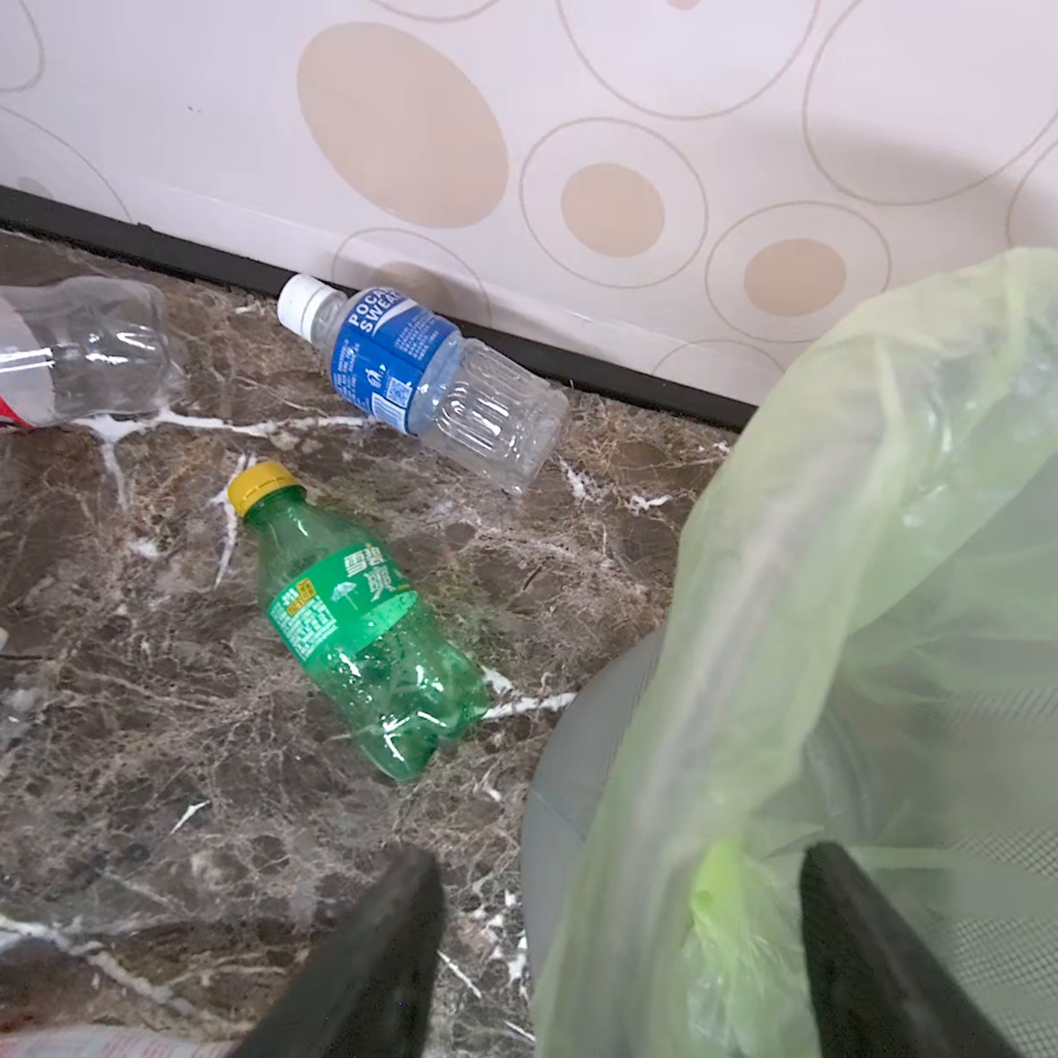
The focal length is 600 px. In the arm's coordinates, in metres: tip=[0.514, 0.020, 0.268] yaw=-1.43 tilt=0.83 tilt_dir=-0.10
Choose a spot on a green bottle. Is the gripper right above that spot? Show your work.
Green bottle: pixel (357, 617)
Where the gripper would land: (496, 795)
Gap right in the picture ≈ -0.071 m
Gap up in the picture ≈ 0.075 m
Picture right, in the arm's axes = (cos(yaw), sin(yaw)) = (cos(-1.43), sin(-1.43)) = (0.140, -0.990)
Picture up, in the arm's axes = (-sin(yaw), cos(yaw)) = (0.990, 0.140)
Move = gap right * picture right + gap up * picture up = -0.071 * (0.140, -0.990) + 0.075 * (0.990, 0.140) = (0.064, 0.081) m
New position = tip + move = (0.514, 0.020) + (0.064, 0.081) = (0.578, 0.101) m
Distance to move = sqrt(0.064^2 + 0.081^2) = 0.103 m
Lined up (within 0.02 m)? 0.103 >= 0.02, so no
